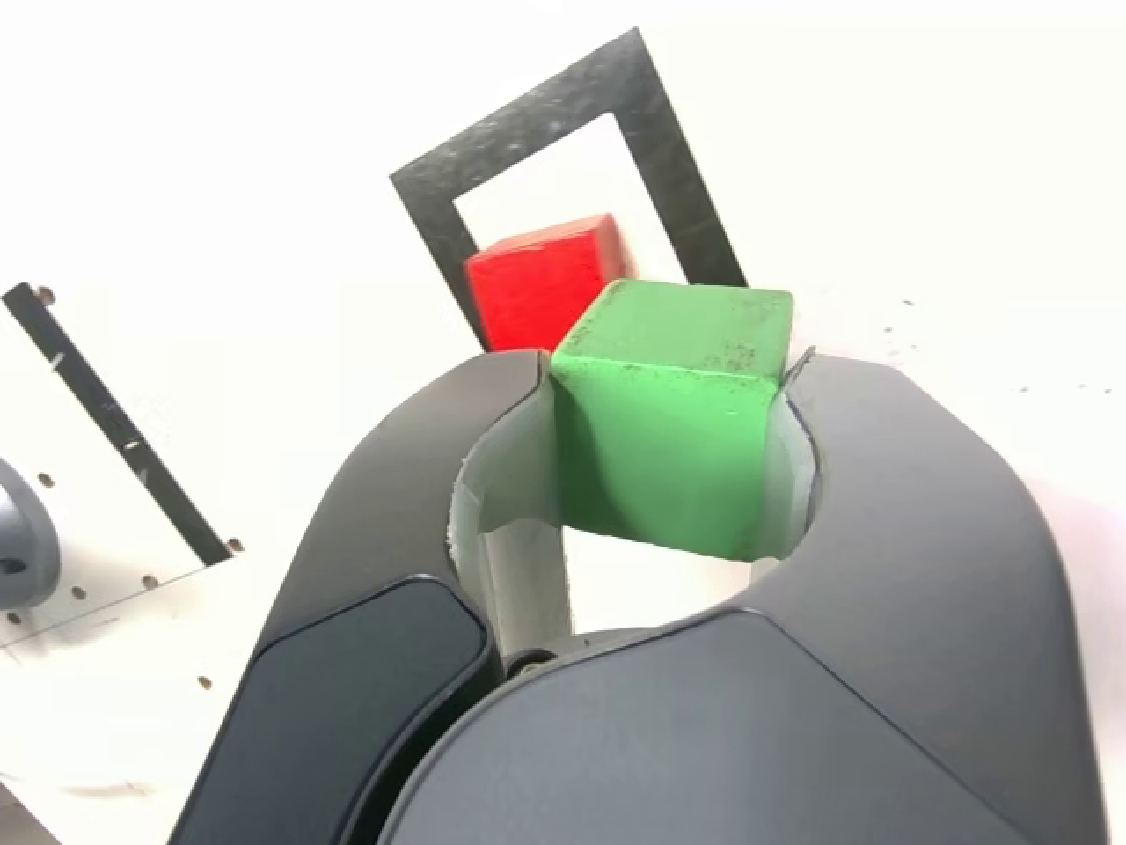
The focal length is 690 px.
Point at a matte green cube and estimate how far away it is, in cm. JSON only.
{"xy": [665, 374], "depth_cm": 10.7}
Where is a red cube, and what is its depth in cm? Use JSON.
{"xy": [533, 282], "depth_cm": 20.3}
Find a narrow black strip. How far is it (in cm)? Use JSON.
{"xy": [83, 388], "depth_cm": 30.7}
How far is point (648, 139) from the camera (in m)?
0.218
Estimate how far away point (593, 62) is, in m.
0.212
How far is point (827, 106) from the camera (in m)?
0.204
